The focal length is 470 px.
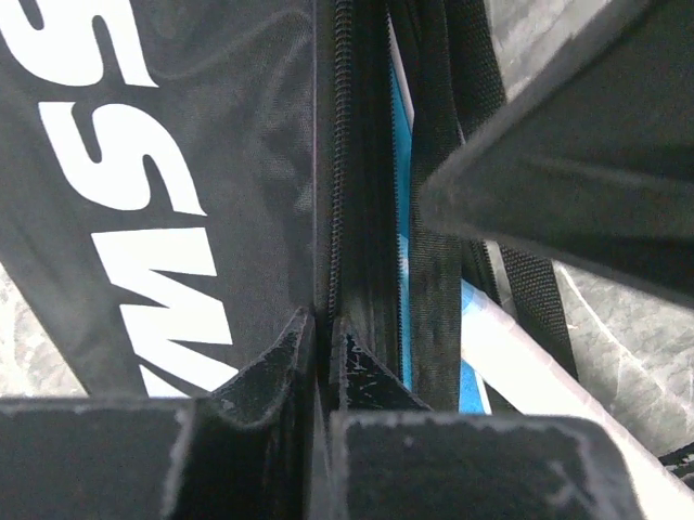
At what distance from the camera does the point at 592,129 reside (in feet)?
0.293

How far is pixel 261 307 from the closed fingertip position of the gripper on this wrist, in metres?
0.043

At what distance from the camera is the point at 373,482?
0.101 feet

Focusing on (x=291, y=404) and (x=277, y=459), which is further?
(x=291, y=404)

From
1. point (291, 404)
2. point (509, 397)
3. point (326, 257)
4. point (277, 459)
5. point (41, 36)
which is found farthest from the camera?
point (509, 397)

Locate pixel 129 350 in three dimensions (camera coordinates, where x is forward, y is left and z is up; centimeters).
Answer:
(20.2, 9.5, -3.9)

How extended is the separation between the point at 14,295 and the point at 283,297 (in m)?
0.135

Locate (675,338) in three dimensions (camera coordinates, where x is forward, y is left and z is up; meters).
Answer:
(0.205, -0.145, -0.035)

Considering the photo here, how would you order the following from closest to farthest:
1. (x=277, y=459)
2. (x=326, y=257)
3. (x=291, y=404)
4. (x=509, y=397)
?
(x=277, y=459)
(x=291, y=404)
(x=326, y=257)
(x=509, y=397)

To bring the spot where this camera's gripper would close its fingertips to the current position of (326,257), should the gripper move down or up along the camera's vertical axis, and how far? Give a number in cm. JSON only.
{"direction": "up", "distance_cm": 1.9}

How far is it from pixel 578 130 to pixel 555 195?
1.5 centimetres

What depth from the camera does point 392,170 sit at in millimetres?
163

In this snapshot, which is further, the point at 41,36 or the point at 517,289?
the point at 517,289

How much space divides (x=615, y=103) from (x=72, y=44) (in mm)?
163

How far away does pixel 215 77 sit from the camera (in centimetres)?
16.2

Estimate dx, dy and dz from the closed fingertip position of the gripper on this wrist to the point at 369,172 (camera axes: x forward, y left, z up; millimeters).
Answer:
(1, -13, 46)

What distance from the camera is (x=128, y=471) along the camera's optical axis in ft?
0.102

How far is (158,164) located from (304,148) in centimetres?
5.7

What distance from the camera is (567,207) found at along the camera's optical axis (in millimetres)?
101

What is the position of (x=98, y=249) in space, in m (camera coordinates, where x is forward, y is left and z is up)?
(0.189, 0.101, 0.004)

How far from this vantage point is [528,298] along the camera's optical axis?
201 mm

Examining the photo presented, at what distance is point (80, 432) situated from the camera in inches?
1.29

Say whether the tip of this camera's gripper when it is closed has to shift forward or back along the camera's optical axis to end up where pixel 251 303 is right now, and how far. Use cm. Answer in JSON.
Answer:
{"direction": "forward", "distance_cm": 3.4}

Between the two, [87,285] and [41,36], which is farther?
[87,285]

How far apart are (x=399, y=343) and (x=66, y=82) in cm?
15.2

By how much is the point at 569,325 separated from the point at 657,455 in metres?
0.089

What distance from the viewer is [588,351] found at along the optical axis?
209 mm
